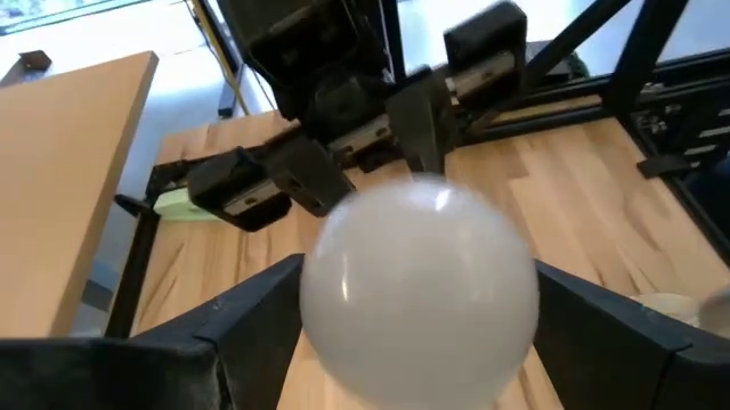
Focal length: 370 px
What's the straight-line gap from fingertip to the globe @ <421, 289>?
Looks like 0.033 m.
